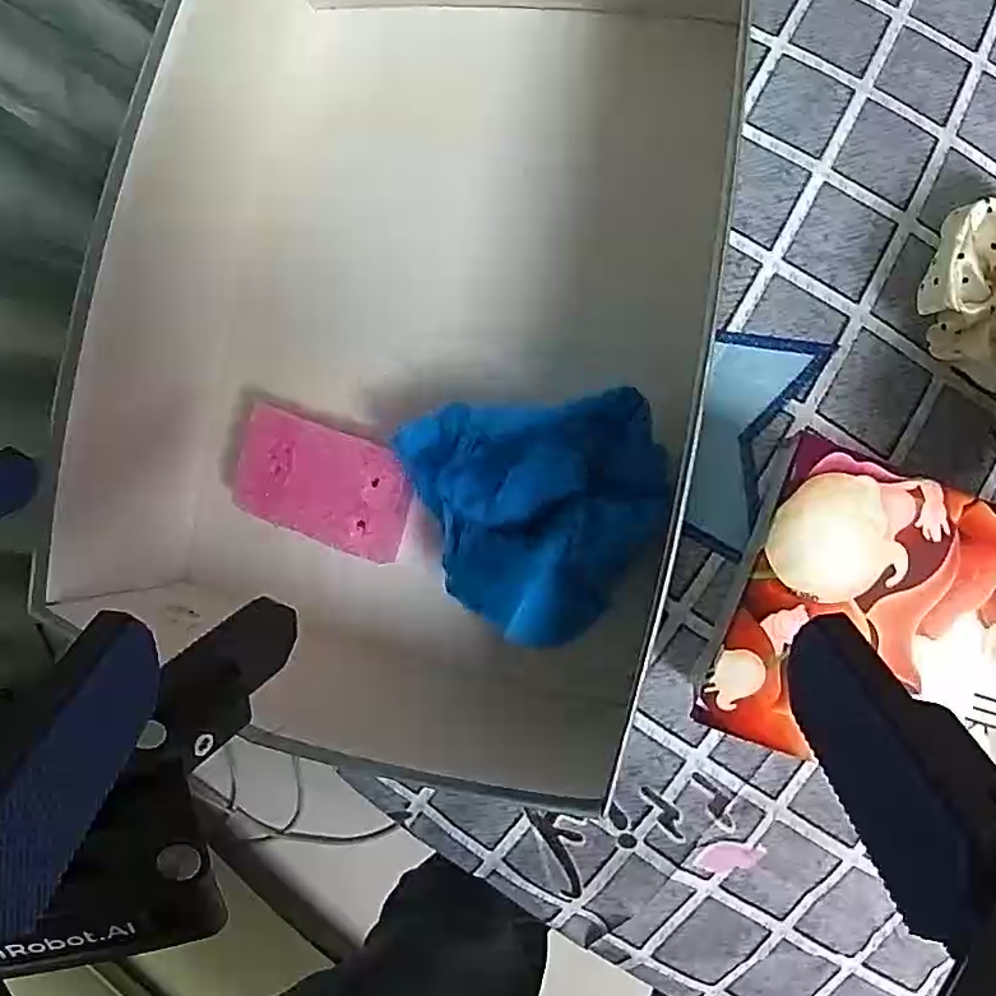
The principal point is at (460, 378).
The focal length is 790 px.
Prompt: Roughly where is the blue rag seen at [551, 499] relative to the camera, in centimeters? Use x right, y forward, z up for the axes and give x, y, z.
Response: (2.5, 24.4, -3.3)

